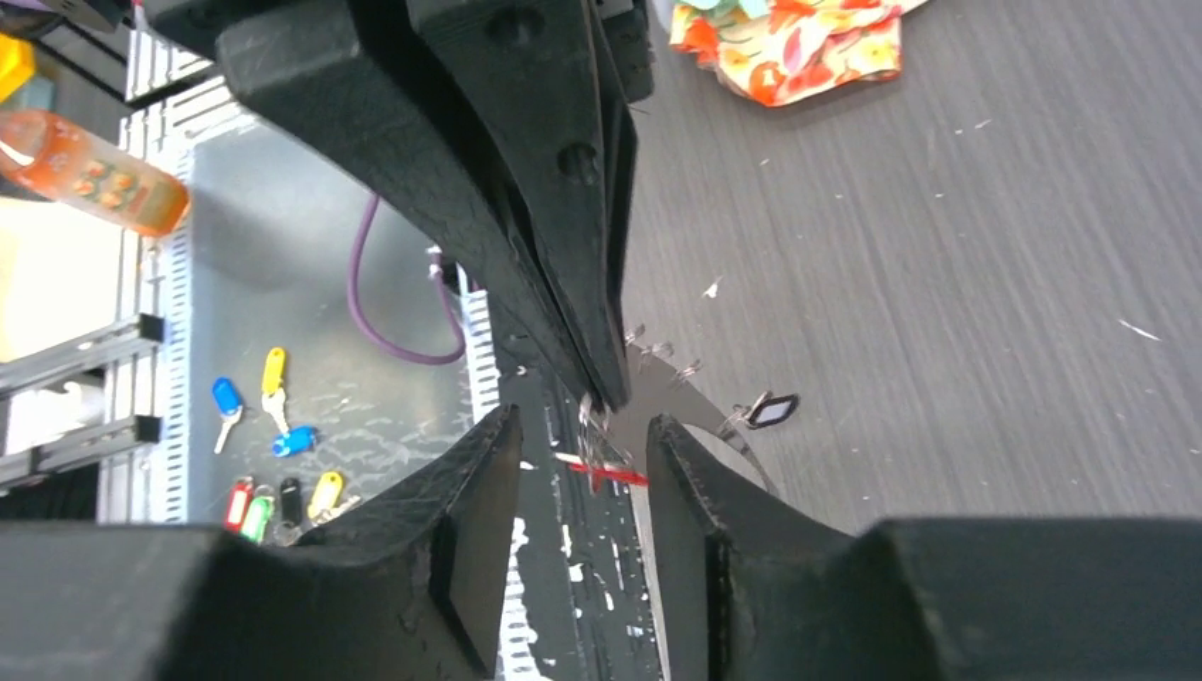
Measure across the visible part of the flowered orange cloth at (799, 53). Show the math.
True size ≈ 17.0 cm
Edge pixels: (692, 53), (900, 53)
Apparent size = 900 - 692 = 208 px
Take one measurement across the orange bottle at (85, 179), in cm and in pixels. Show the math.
True size ≈ 7.4 cm
Edge pixels: (73, 206), (103, 141)
Apparent size = sqrt((103 - 73)^2 + (206 - 141)^2) = 72 px
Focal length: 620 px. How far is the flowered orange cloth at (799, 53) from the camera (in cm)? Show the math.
Distance = focal length * true size / apparent size = 620 * 17.0 / 208 = 50.7 cm
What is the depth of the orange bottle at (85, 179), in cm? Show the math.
Distance = focal length * true size / apparent size = 620 * 7.4 / 72 = 63.7 cm
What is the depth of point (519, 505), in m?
0.516
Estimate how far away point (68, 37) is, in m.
1.406
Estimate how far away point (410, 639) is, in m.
0.063
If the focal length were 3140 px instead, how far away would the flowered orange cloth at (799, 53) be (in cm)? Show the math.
Distance = focal length * true size / apparent size = 3140 * 17.0 / 208 = 256.6 cm
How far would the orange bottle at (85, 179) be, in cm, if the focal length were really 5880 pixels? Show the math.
Distance = focal length * true size / apparent size = 5880 * 7.4 / 72 = 604.3 cm
